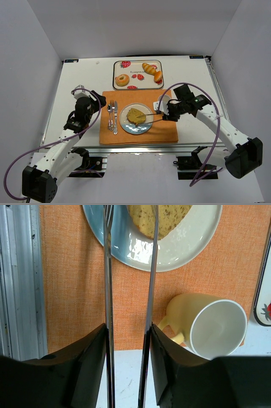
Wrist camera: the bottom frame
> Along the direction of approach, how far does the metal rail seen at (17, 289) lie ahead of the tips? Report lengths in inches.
3.6 inches.
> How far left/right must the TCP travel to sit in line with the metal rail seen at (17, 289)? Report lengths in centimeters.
Left: 16.7 centimeters.
